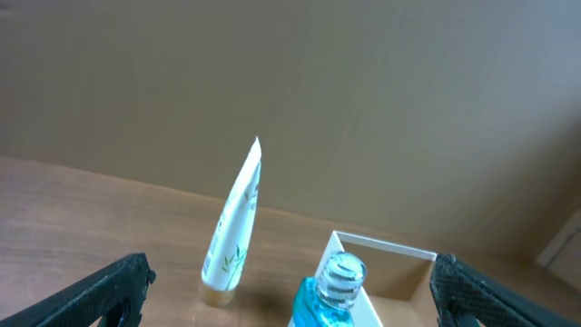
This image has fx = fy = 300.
If this image were projected onto a thin translucent screen, which side of the tube would the teal bottle located at <328, 292> seem to be on, left or right, to someone standing behind the screen?
left

Suppose wrapping paper unrolled sideways across the frame reached the tube first and the teal bottle located at <328, 292> second. Which edge, right or left, did it start at?
left

